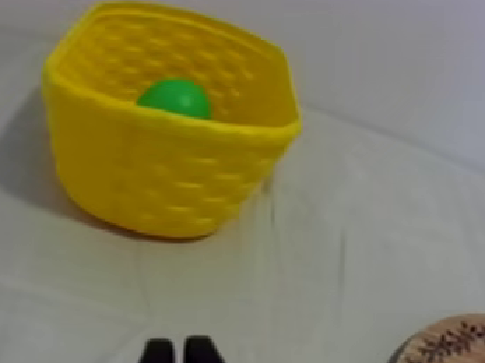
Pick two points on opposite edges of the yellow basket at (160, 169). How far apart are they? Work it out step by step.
Real size ≈ 17.3 cm
Edge pixels: (44, 81), (276, 159)
Size in the image = √((276 − 44)² + (159 − 81)²) = 245 px
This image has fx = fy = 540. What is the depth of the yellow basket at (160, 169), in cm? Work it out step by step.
Distance from the camera = focal length × real size / size in the image = 540 × 17.3 / 245 = 38.1 cm
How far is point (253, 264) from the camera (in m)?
0.44
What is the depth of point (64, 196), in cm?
44.9
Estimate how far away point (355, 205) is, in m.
0.53
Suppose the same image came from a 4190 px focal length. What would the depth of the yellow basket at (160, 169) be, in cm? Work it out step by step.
Distance from the camera = focal length × real size / size in the image = 4190 × 17.3 / 245 = 295.9 cm
